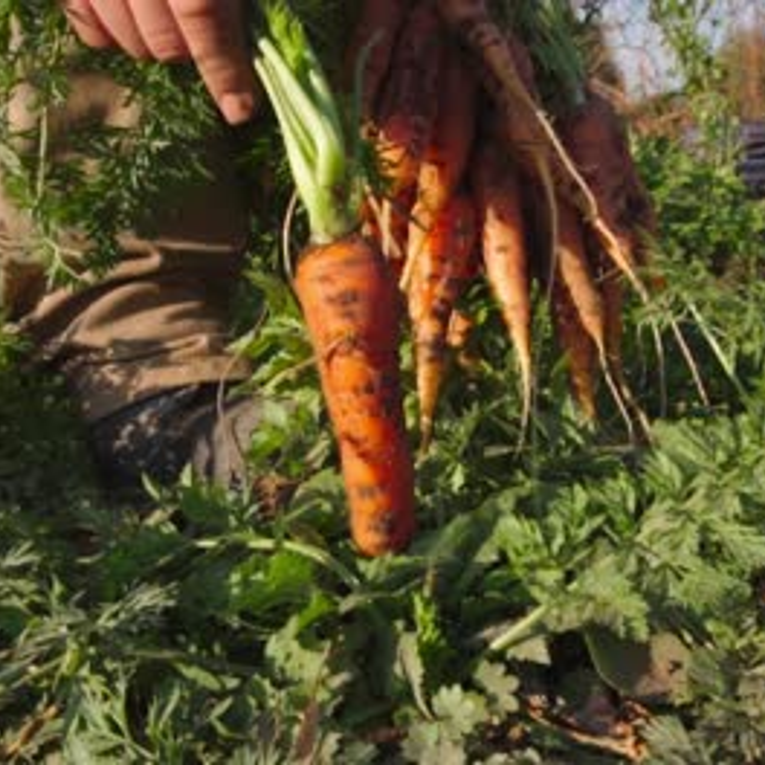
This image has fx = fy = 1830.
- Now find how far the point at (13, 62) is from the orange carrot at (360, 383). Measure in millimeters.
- 266 millimeters
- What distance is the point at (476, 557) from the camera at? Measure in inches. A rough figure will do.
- 36 inches
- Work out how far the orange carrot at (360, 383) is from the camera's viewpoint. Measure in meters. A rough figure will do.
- 0.97 meters
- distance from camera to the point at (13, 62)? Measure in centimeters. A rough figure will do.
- 101 centimeters
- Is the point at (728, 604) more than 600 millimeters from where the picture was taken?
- yes
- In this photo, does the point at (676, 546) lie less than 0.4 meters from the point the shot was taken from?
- no
